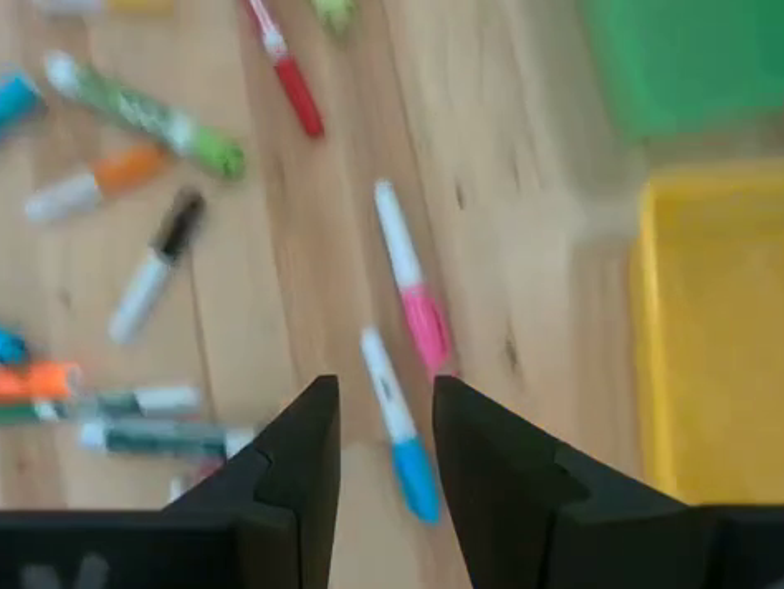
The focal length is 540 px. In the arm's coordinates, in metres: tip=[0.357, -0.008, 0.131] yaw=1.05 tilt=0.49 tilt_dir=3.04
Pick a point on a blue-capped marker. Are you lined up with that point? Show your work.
Blue-capped marker: pixel (394, 426)
Going straight down, the gripper lands at: (423, 368)
Error right in the image ≈ -0.012 m
Error up in the image ≈ -0.025 m
Image right, in the arm's axes = (cos(yaw), sin(yaw)) = (cos(1.05), sin(1.05)) = (0.498, 0.867)
Image up, in the arm's axes = (-sin(yaw), cos(yaw)) = (-0.867, 0.498)
Move = error right · image right + error up · image up = -0.012 · (0.498, 0.867) + (-0.025) · (-0.867, 0.498) = (0.016, -0.023) m
Target = tip + move = (0.357, -0.008) + (0.016, -0.023) = (0.373, -0.031) m
Distance to move = √(0.016² + (-0.023)²) = 0.028 m
Lined up (within 0.02 m)? 0.028 ≥ 0.02, so no
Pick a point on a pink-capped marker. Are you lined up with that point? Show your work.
Pink-capped marker: pixel (406, 272)
Going straight down, the gripper lands at: (423, 368)
Error right in the image ≈ -0.007 m
Error up in the image ≈ 0.044 m
Image right, in the arm's axes = (cos(yaw), sin(yaw)) = (cos(1.05), sin(1.05)) = (0.498, 0.867)
Image up, in the arm's axes = (-sin(yaw), cos(yaw)) = (-0.867, 0.498)
Move = error right · image right + error up · image up = -0.007 · (0.498, 0.867) + 0.044 · (-0.867, 0.498) = (-0.042, 0.016) m
Target = tip + move = (0.357, -0.008) + (-0.042, 0.016) = (0.315, 0.008) m
Distance to move = √((-0.042)² + 0.016²) = 0.045 m
Lined up (within 0.02 m)? 0.045 ≥ 0.02, so no
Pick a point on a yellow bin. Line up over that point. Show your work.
Yellow bin: pixel (746, 315)
Going straight down, the gripper lands at: (423, 368)
Error right in the image ≈ 0.133 m
Error up in the image ≈ 0.023 m
Image right, in the arm's axes = (cos(yaw), sin(yaw)) = (cos(1.05), sin(1.05)) = (0.498, 0.867)
Image up, in the arm's axes = (-sin(yaw), cos(yaw)) = (-0.867, 0.498)
Move = error right · image right + error up · image up = 0.133 · (0.498, 0.867) + 0.023 · (-0.867, 0.498) = (0.046, 0.127) m
Target = tip + move = (0.357, -0.008) + (0.046, 0.127) = (0.403, 0.119) m
Distance to move = √(0.046² + 0.127²) = 0.135 m
Lined up before the move (within 0.02 m)? 0.135 ≥ 0.02, so no
